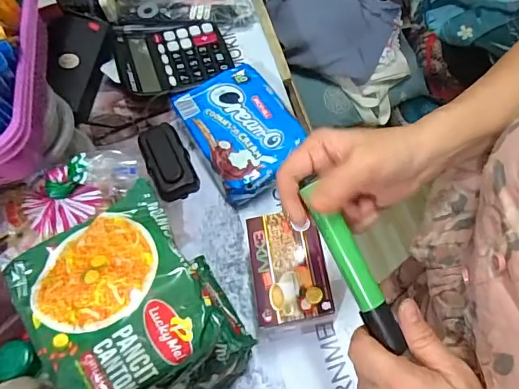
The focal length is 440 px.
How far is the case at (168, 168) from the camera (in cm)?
57.7
